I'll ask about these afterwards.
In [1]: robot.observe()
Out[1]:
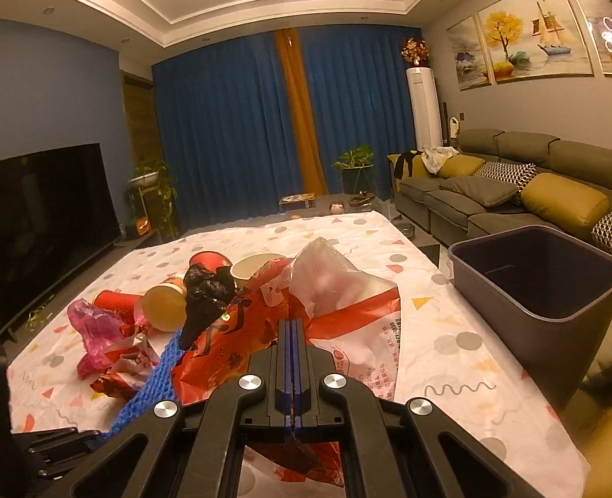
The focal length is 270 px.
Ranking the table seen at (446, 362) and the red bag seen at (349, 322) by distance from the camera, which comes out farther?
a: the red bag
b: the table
b
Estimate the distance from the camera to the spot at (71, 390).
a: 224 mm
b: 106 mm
a
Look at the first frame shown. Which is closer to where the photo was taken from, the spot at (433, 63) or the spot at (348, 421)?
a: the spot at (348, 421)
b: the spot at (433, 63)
a
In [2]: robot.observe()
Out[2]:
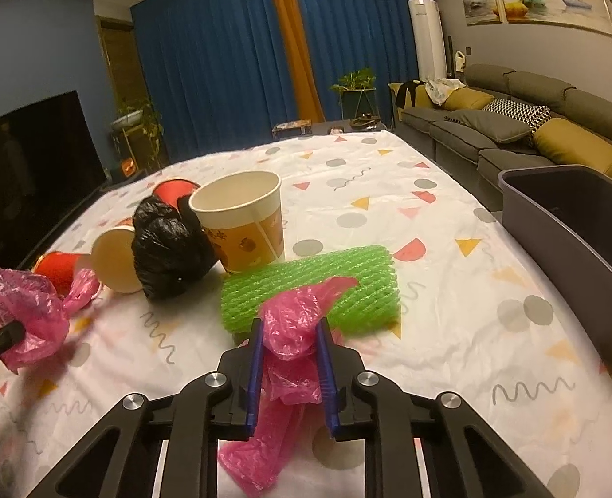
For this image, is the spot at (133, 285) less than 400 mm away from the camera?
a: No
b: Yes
b
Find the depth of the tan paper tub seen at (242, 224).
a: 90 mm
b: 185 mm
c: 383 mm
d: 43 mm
b
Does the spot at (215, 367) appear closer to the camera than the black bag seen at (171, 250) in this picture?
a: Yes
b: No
a
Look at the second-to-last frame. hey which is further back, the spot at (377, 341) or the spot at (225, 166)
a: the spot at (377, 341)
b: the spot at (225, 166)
b
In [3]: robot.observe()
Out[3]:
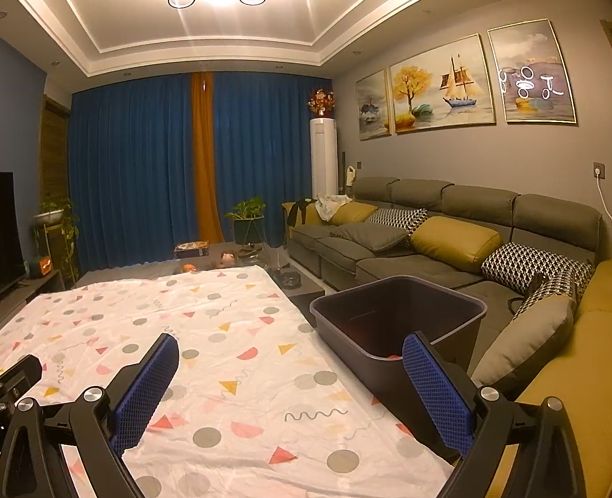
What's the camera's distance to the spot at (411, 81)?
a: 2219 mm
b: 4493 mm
a
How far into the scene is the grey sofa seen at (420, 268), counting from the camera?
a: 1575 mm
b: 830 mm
a
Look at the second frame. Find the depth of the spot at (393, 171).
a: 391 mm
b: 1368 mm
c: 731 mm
a
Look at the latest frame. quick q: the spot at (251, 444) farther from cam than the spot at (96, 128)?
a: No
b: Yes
a
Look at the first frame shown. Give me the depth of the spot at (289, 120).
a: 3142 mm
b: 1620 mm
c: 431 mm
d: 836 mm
a
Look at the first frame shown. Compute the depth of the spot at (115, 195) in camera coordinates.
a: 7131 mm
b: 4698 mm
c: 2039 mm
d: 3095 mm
c
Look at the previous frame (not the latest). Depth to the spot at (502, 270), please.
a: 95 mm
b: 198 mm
b
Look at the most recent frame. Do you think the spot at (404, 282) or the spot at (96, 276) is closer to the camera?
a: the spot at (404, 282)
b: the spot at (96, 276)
a
